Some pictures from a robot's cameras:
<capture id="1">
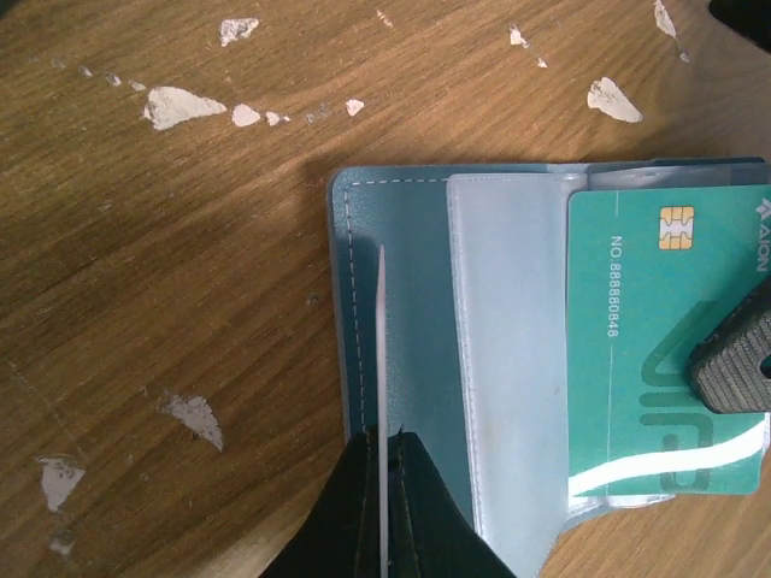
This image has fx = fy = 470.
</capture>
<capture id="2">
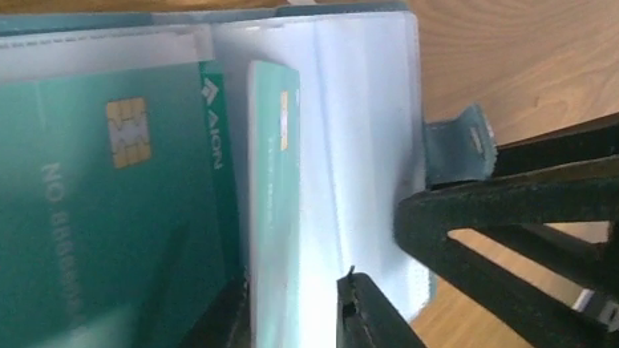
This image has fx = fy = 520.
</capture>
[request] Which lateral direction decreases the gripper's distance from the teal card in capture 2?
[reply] left
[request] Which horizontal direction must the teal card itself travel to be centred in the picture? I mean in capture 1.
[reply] left
